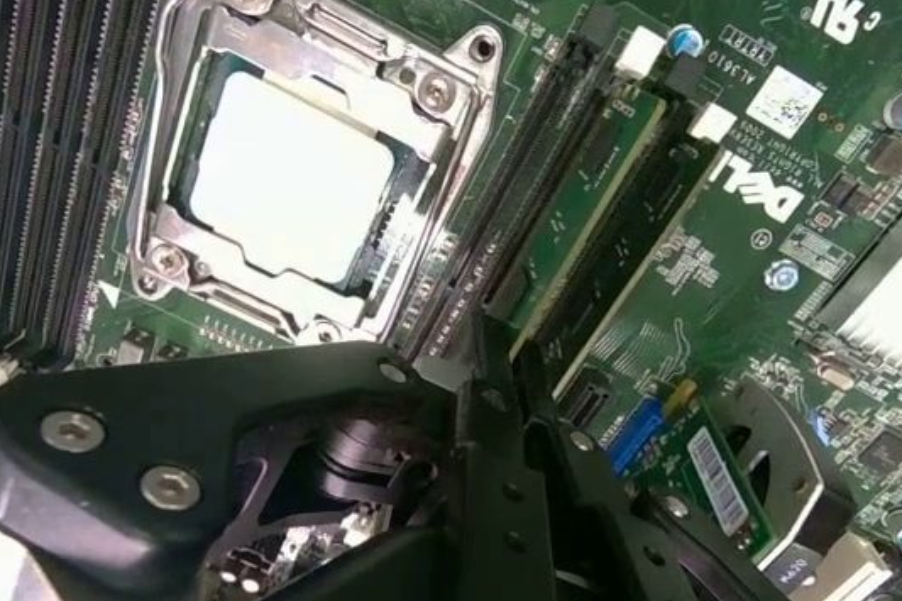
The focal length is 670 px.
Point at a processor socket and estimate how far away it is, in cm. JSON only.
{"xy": [315, 141], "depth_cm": 15.8}
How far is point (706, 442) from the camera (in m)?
0.158
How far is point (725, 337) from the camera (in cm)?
18.1
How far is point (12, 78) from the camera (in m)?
0.162
